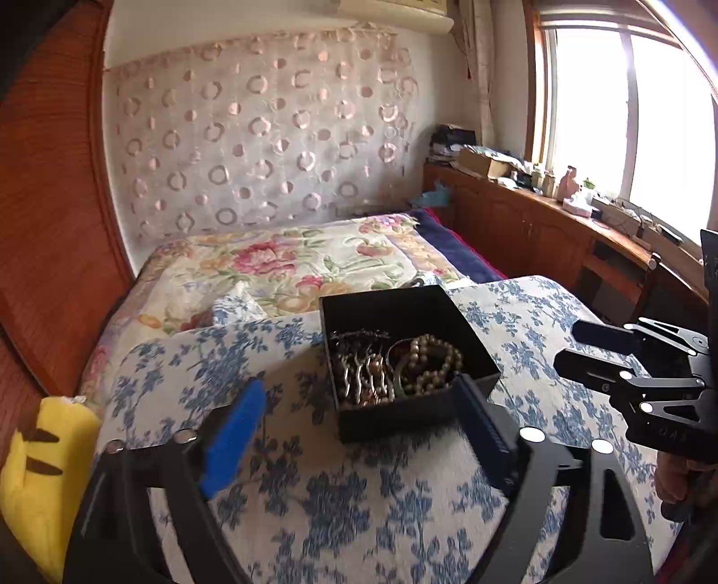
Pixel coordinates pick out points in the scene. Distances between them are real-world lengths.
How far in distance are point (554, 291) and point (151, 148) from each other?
226.7 cm

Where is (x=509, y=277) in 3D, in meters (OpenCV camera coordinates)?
(0.915, -0.172, 1.493)

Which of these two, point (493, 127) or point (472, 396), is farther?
point (493, 127)

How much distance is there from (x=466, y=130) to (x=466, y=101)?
32.2 centimetres

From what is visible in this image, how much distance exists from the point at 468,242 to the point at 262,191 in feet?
4.966

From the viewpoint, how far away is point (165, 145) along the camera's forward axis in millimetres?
1320

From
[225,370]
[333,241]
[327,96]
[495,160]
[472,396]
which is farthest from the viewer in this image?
[327,96]

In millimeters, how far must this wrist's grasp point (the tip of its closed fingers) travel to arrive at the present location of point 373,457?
105

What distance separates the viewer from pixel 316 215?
6.696 feet

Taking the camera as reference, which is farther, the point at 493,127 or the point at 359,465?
the point at 493,127

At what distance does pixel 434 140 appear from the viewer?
1.904m

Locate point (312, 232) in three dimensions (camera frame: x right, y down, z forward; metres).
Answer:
(-0.219, -0.346, 1.271)

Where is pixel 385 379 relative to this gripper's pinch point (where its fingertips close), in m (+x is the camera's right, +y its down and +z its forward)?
(0.024, 0.031, 0.108)

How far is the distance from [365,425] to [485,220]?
1.728 metres

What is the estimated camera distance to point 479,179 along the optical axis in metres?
1.525

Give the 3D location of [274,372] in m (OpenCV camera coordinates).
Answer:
(-0.084, 0.066, 0.262)

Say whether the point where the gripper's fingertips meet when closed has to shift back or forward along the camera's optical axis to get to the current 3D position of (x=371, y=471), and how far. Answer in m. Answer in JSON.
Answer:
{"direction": "forward", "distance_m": 0.053}

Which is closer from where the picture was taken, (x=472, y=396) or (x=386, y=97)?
(x=472, y=396)

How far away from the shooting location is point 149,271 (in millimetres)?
937

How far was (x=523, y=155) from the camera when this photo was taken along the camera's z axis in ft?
4.956

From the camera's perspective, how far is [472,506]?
0.153 meters

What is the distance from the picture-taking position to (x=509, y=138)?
1.552m

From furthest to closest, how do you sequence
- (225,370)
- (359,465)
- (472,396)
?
(225,370) → (359,465) → (472,396)

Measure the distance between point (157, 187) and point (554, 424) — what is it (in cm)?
228.3

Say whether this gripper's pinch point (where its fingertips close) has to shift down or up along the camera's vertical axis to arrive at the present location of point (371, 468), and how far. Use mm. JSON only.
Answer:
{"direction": "down", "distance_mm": 90}

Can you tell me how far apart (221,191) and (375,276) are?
1452mm

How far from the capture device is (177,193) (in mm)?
1553
